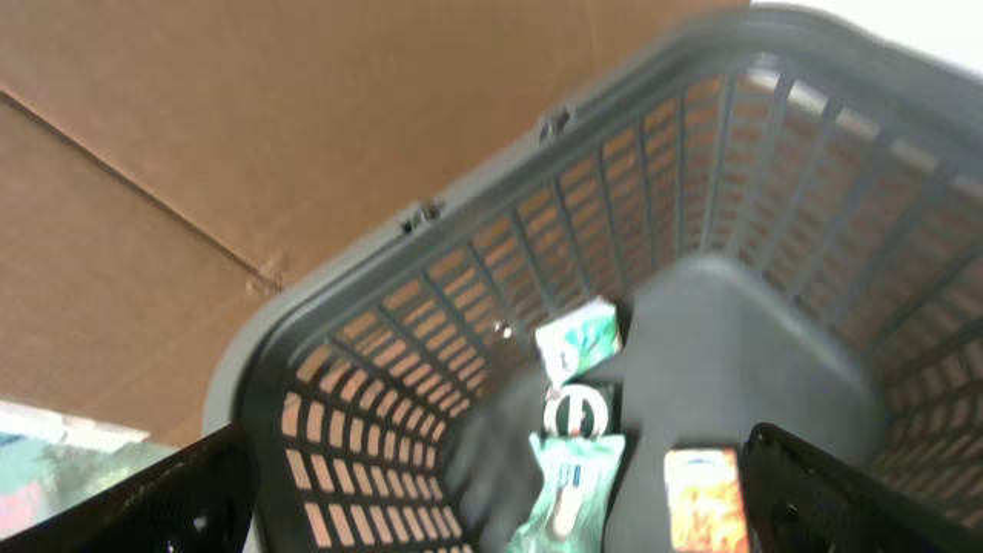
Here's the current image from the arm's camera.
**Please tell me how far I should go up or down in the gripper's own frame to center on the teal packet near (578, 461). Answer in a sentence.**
The up/down move of the end effector in its own frame that lines it up with the teal packet near (578, 461) is 23.3 centimeters down.

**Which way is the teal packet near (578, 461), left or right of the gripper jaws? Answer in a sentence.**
From the hand's current position, the teal packet near (578, 461) is to the right.

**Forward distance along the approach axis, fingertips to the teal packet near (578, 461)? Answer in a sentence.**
The axial distance from the jaws to the teal packet near (578, 461) is 22.0 centimeters.

